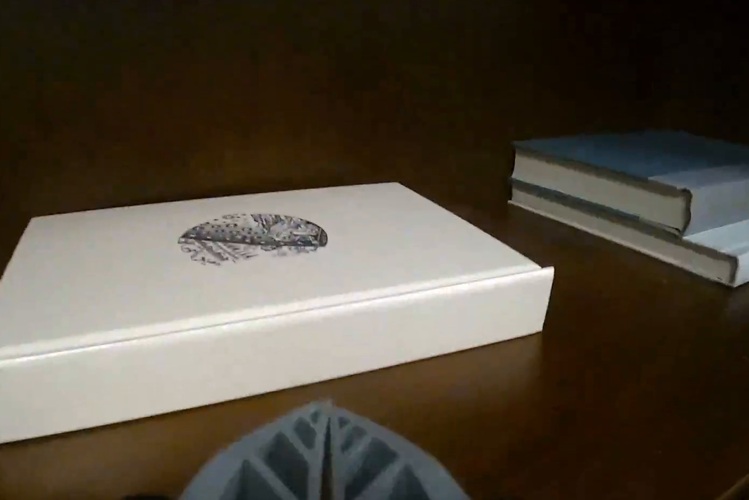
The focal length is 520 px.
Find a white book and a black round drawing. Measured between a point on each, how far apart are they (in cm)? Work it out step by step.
White book: at (124, 313), depth ≈ 18.6 cm
Black round drawing: at (229, 239), depth ≈ 26.0 cm
Gap in the image plane ≈ 4.0 cm
Depth gap = 26.0 − 18.6 = 7.4 cm
Straight-line distance = √(gap in the image plane² + depth gap²) = √(4.0² + 7.4²) = 8.4 cm
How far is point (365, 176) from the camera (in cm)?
37.9
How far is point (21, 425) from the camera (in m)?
0.17
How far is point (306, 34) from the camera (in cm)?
32.4
